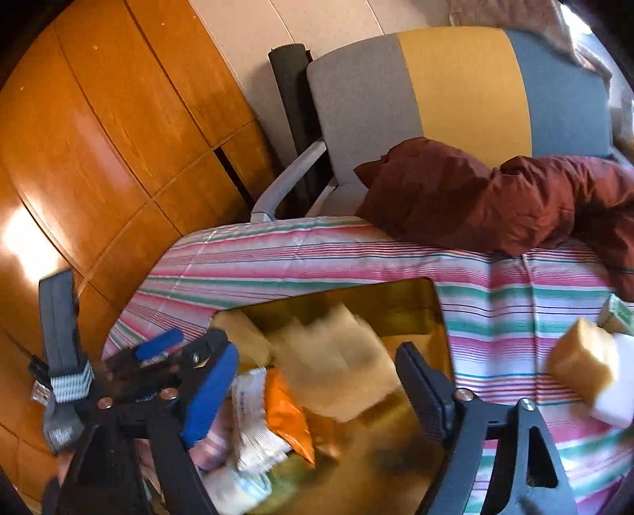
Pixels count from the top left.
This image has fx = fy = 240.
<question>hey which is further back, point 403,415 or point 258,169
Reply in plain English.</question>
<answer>Point 258,169 is more distant.</answer>
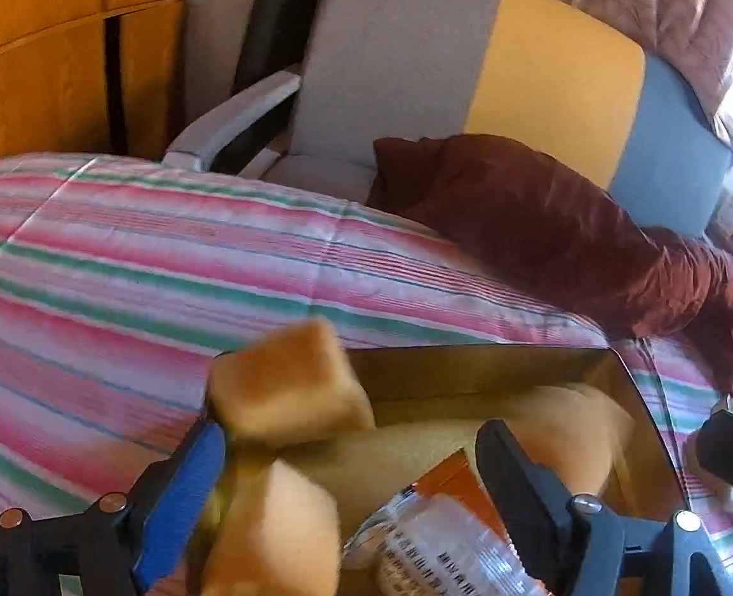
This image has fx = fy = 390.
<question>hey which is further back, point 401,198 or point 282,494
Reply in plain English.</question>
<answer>Point 401,198 is more distant.</answer>
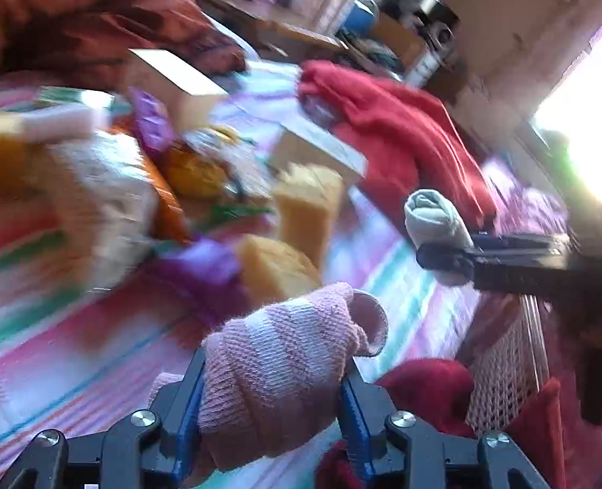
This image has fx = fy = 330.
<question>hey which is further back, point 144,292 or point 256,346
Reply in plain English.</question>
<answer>Point 144,292 is more distant.</answer>
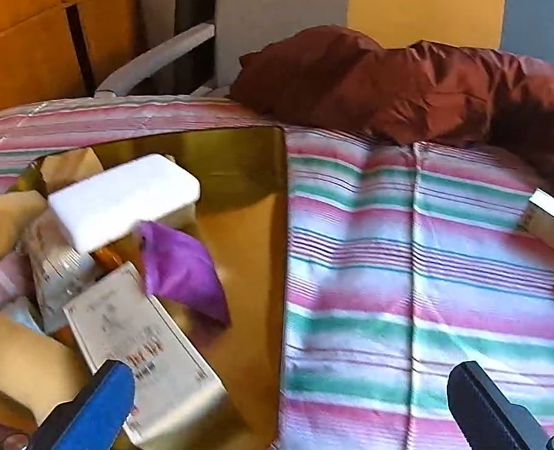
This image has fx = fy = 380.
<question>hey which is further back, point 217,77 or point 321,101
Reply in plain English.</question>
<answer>Point 217,77 is more distant.</answer>
